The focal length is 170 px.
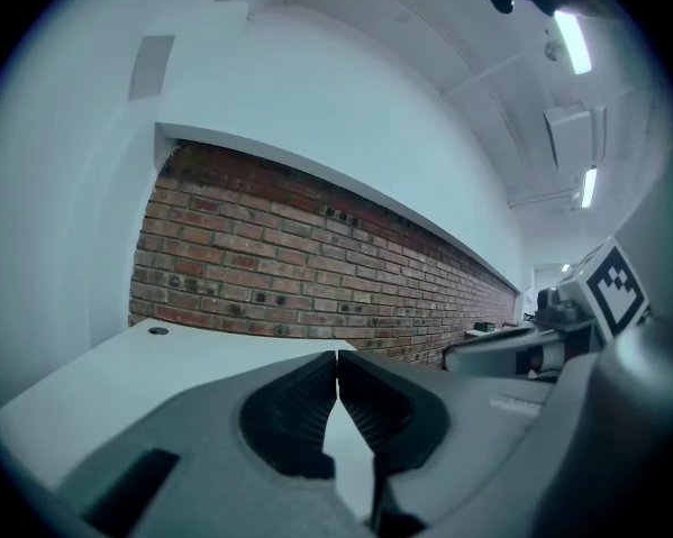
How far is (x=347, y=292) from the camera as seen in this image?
0.78 metres

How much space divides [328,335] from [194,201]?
76.9 centimetres

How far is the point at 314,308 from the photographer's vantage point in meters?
0.70

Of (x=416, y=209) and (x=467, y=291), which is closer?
(x=416, y=209)

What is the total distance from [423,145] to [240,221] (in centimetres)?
111.6

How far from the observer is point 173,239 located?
0.46 meters

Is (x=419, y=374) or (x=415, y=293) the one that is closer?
(x=419, y=374)

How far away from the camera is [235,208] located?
1.845 feet

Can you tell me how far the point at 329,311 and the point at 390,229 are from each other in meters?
0.55

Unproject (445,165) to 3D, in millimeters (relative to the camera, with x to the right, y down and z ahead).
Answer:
(770, -729, 981)

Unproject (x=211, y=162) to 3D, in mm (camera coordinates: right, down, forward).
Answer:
(-487, -426, 512)

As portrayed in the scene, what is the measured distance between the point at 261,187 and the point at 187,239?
0.35 metres

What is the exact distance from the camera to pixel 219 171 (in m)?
0.53

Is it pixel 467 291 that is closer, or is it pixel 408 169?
pixel 408 169

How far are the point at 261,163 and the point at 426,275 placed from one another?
112.6 cm

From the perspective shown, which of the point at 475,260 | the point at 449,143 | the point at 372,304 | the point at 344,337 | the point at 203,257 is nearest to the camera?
the point at 203,257

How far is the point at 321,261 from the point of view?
2.364ft

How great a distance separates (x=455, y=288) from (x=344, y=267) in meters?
1.10

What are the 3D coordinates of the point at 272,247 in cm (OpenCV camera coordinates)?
(-24.7, -8.3, 62.7)

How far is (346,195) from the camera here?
2.573 ft

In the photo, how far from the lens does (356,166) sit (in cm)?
63.6

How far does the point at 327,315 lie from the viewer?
2.381 feet

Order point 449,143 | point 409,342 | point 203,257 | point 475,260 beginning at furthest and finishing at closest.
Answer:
point 475,260, point 449,143, point 409,342, point 203,257
